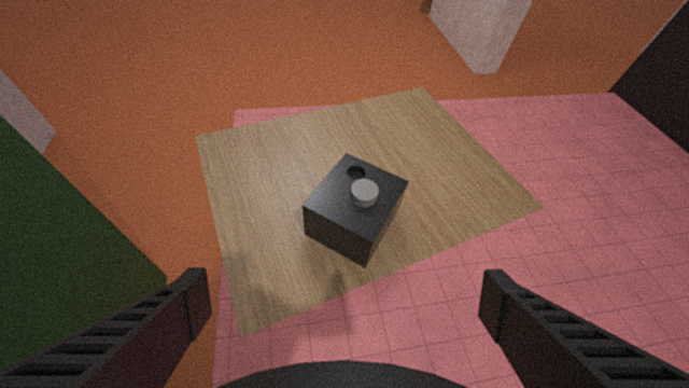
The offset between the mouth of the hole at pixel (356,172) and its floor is 1.1 cm.
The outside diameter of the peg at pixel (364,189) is 3.0 cm.
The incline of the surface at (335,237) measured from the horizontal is 90 degrees.
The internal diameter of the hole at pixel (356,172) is 2.3 cm.
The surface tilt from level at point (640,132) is 0 degrees.
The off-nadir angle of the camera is 38 degrees.
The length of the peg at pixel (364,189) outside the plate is 1.3 cm.
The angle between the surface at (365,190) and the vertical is 90 degrees.
